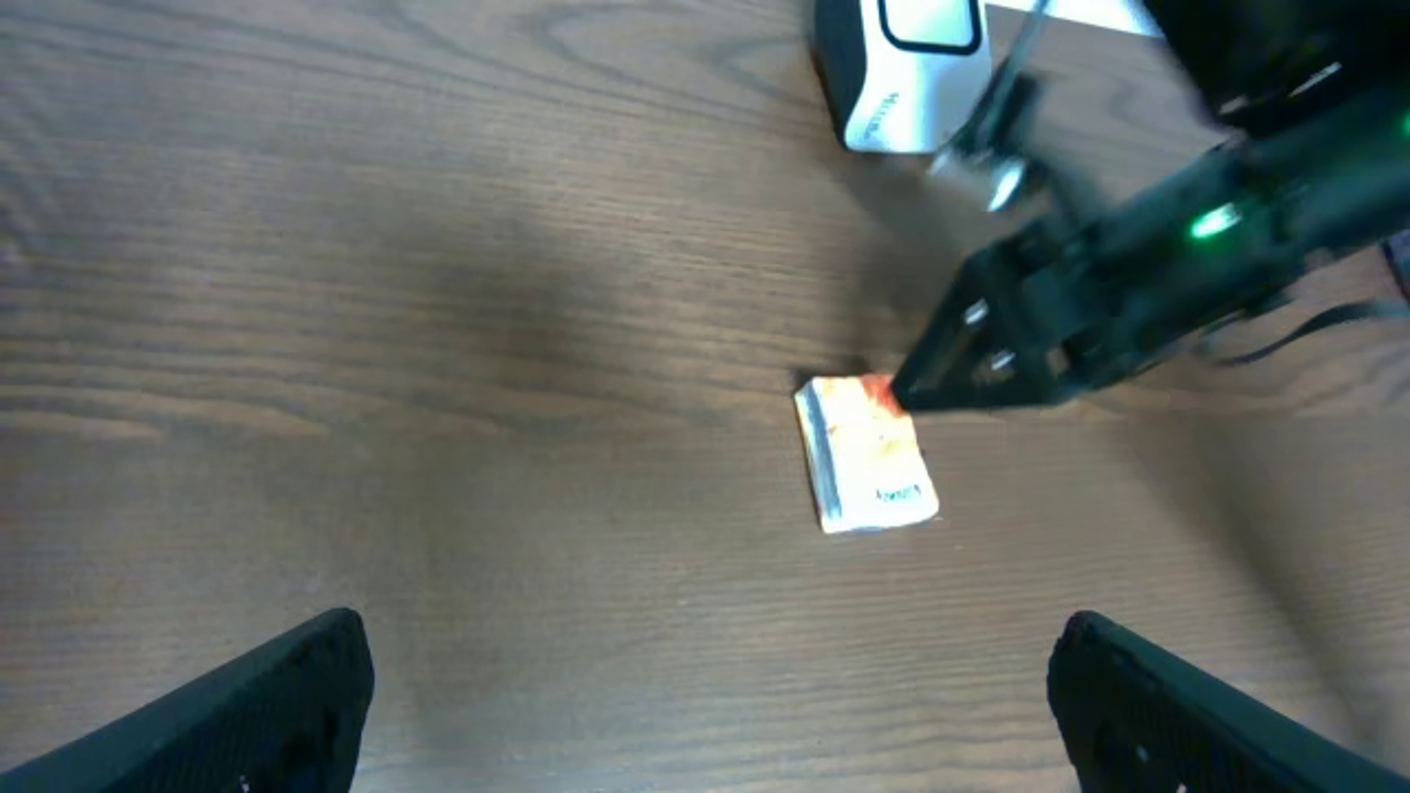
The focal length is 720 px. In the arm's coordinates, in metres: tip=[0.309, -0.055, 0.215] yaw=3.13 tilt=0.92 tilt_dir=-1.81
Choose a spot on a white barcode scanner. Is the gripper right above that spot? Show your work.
White barcode scanner: pixel (897, 47)
Where the gripper would land: (544, 698)
Gap right in the picture ~ 0.152 m
Gap up in the picture ~ 0.341 m
Picture right, in the arm's axes = (cos(yaw), sin(yaw)) = (cos(3.13), sin(3.13)) = (-1.000, 0.012)
Picture up, in the arm's axes = (-sin(yaw), cos(yaw)) = (-0.012, -1.000)
Move = gap right * picture right + gap up * picture up = 0.152 * (-1.000, 0.012) + 0.341 * (-0.012, -1.000) = (-0.156, -0.339) m
Goal = tip + move = (0.309, -0.055) + (-0.156, -0.339) = (0.153, -0.394) m
Distance to move = sqrt((-0.156)**2 + (-0.339)**2) = 0.373 m
Lined up (within 0.02 m)? 0.373 >= 0.02, so no
